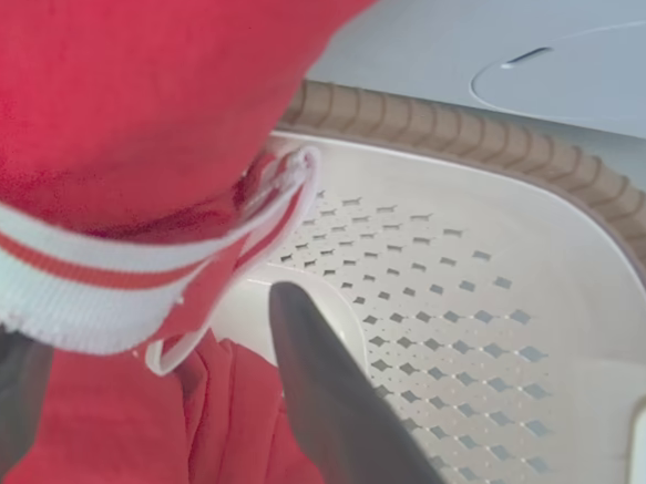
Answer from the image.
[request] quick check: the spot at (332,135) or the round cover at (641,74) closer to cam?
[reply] spot at (332,135)
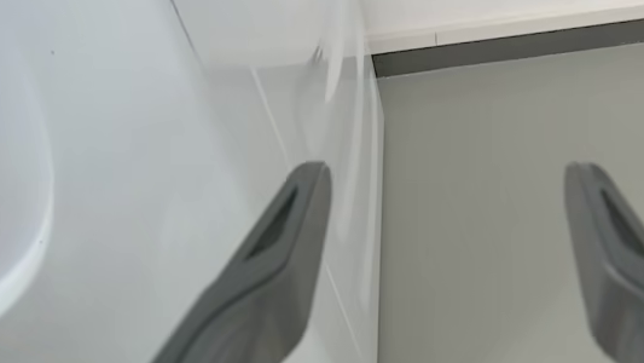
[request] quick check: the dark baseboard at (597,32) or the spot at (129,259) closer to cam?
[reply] spot at (129,259)
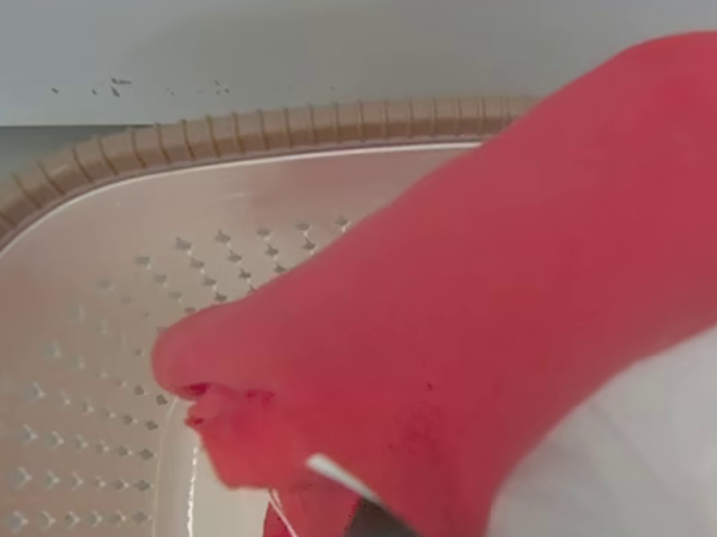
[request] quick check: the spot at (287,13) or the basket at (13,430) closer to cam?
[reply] basket at (13,430)
